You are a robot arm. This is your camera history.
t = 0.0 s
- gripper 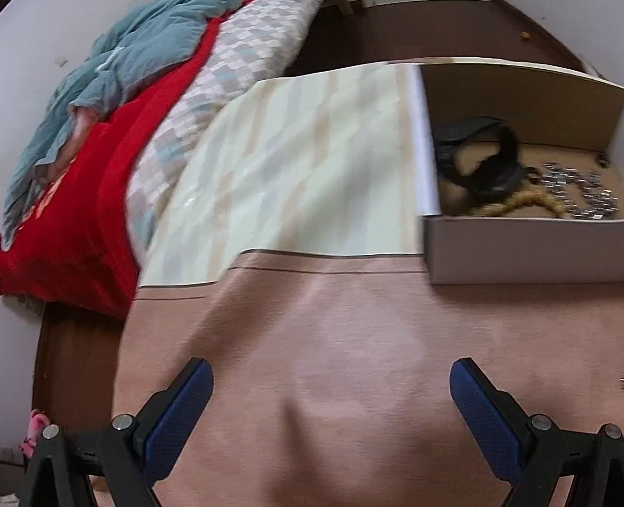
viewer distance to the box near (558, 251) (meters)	0.098
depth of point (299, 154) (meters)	0.240
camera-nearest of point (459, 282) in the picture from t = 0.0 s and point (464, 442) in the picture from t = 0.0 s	point (464, 442) in the picture from t = 0.0 s
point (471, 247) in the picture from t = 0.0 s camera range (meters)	0.112
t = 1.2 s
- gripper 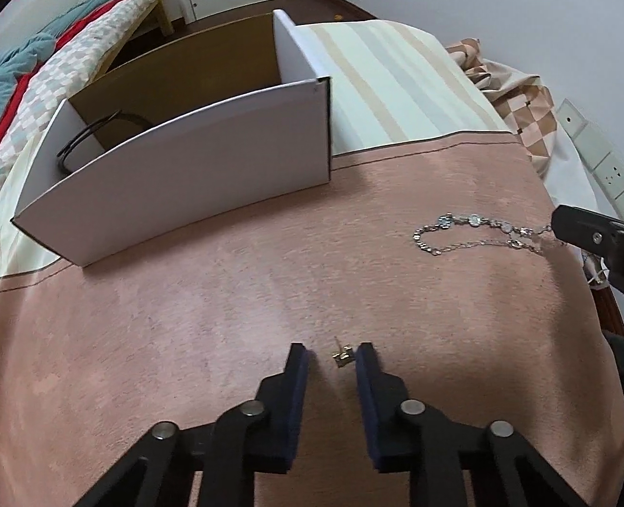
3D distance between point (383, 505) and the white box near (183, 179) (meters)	0.182
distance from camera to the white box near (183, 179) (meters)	0.132
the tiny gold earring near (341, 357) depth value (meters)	0.127
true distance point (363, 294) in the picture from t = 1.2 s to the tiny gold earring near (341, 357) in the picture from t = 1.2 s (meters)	0.032
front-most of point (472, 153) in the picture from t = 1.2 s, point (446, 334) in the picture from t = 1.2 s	point (446, 334) in the picture from t = 1.2 s
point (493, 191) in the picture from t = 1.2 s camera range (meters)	0.163
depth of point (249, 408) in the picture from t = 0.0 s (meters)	0.160
